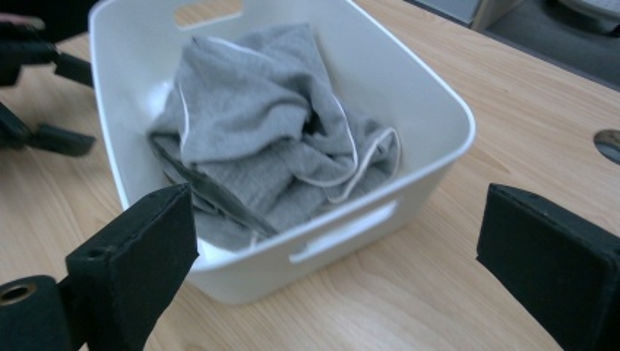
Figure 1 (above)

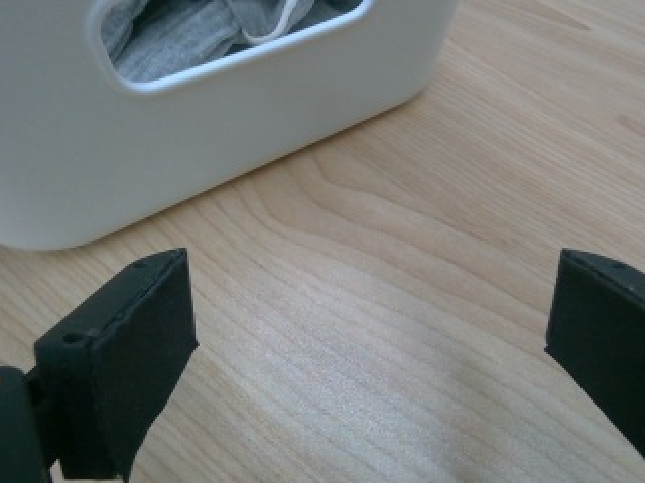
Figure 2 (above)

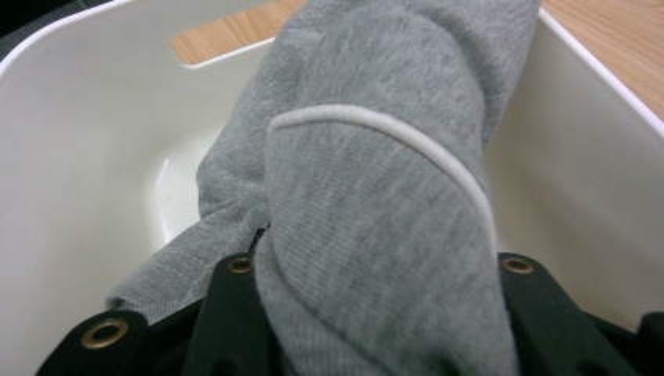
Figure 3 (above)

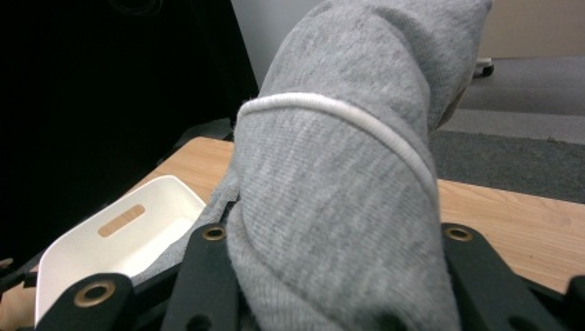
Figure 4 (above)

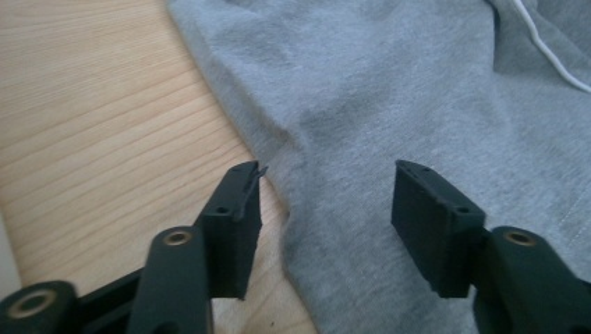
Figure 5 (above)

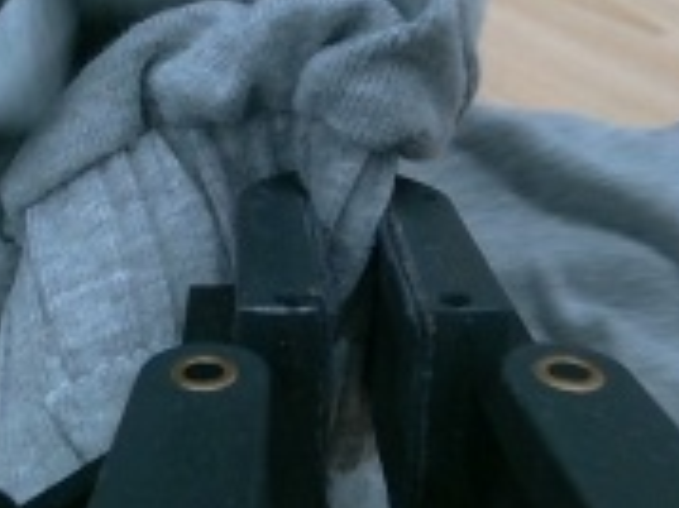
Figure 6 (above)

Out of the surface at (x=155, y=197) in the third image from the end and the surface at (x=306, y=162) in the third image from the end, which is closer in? the surface at (x=306, y=162) in the third image from the end
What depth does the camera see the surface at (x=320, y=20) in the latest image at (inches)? 3.8 in
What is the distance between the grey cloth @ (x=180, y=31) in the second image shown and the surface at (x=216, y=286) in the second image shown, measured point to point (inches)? 3.3 in
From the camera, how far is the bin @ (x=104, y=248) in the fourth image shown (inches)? 17.6 in
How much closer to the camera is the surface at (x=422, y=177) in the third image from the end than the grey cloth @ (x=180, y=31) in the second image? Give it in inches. 2.9 in
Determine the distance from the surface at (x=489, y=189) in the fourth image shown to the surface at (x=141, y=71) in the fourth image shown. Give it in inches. 59.0 in
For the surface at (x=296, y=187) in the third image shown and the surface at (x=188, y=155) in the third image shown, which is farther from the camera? the surface at (x=188, y=155) in the third image shown
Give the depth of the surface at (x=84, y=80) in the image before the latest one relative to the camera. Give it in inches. 6.4 in
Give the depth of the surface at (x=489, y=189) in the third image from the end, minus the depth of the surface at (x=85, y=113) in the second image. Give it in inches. 11.6 in
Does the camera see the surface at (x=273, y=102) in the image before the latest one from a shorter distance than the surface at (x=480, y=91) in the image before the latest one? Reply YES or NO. YES
